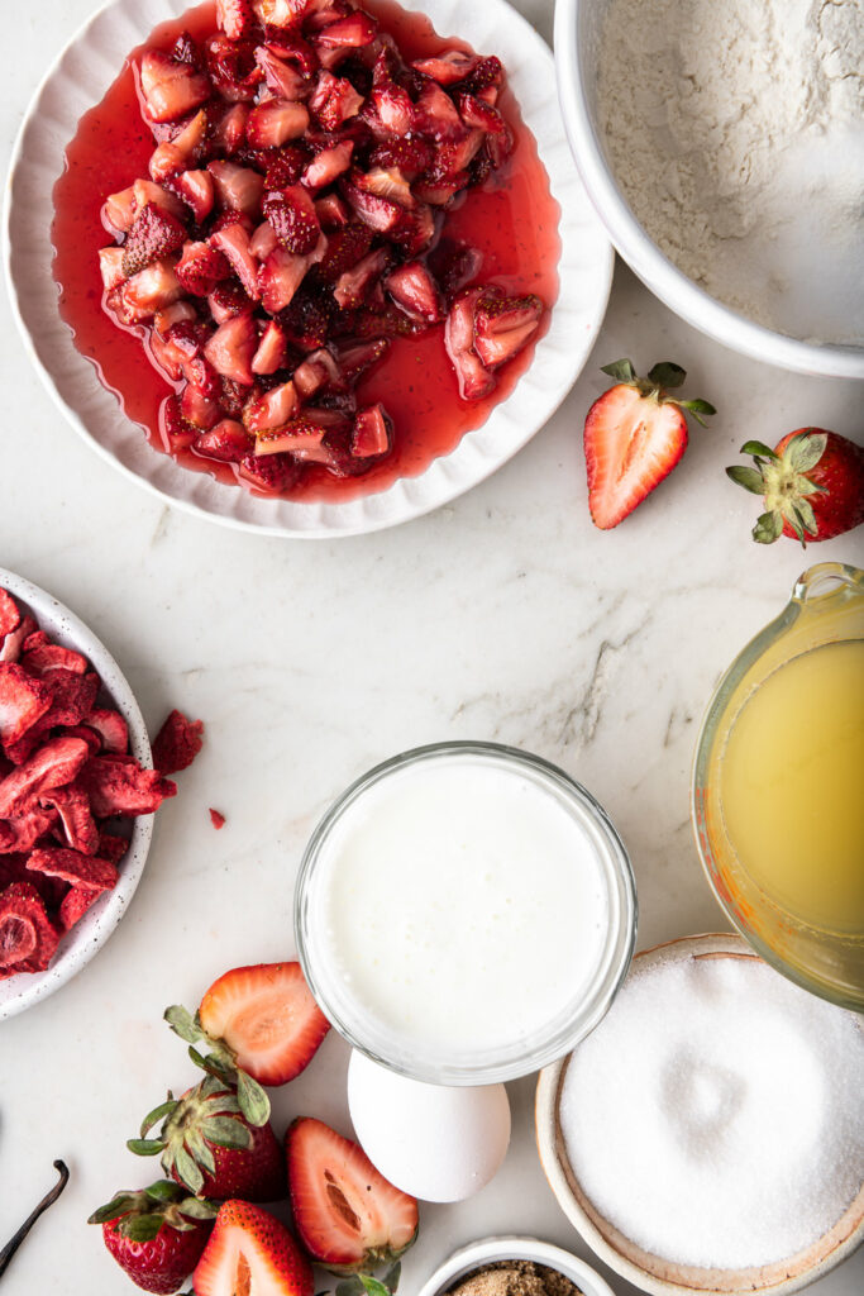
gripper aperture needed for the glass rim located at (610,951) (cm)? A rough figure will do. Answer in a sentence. Edge to edge, the glass rim located at (610,951) spans 9 centimetres.
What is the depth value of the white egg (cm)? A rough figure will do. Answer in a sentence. From the lens, the white egg is about 45 centimetres away.
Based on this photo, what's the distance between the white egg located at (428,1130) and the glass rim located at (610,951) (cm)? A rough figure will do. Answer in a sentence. Taking depth into account, the white egg located at (428,1130) and the glass rim located at (610,951) are 7 centimetres apart.
